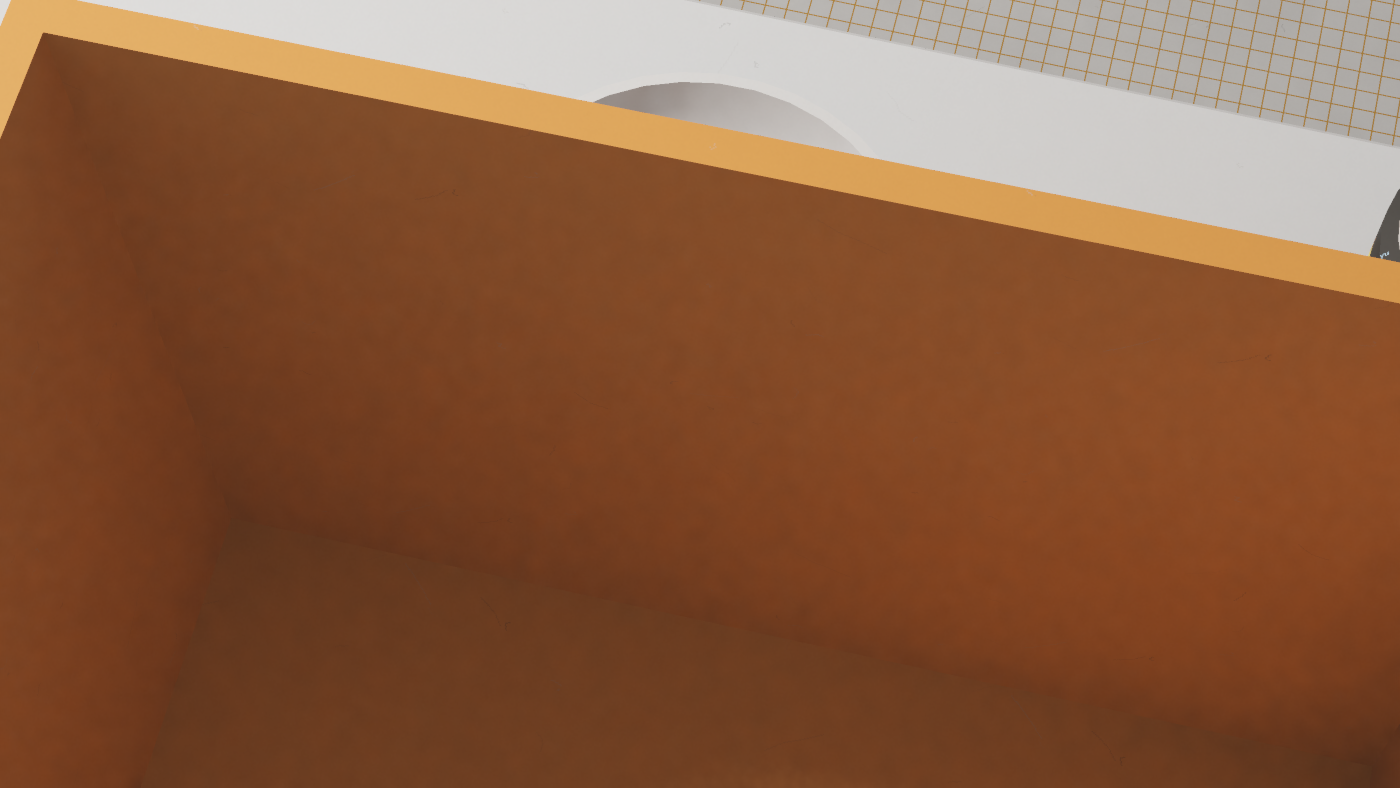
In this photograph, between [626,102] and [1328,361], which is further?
[626,102]

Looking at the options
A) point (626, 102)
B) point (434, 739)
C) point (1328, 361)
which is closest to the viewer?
point (1328, 361)

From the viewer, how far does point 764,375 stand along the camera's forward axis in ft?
1.833

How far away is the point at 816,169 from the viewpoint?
1.608ft

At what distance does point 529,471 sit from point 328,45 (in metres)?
0.186

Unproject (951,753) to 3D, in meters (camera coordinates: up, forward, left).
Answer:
(-0.086, 0.670, -0.060)

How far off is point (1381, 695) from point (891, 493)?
0.414 ft

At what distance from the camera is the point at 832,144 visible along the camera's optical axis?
714 millimetres

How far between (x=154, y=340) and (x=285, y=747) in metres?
0.118

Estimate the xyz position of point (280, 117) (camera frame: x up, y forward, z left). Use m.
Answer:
(0.050, 0.511, 0.076)

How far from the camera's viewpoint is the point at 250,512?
692 mm

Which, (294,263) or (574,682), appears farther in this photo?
(574,682)

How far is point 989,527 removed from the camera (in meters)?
0.598

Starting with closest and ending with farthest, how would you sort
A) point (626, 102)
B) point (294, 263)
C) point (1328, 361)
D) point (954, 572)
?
1. point (1328, 361)
2. point (294, 263)
3. point (954, 572)
4. point (626, 102)

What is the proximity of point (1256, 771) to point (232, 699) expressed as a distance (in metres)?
0.246

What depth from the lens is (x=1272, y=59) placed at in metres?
1.676

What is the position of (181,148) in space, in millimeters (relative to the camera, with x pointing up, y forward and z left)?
(46, 531, 98)

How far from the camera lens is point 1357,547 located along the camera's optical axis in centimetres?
56.5

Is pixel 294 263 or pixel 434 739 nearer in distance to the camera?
pixel 294 263

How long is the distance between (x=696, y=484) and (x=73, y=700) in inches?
5.58

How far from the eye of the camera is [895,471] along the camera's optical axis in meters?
0.584

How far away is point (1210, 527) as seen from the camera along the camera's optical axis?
1.879 ft
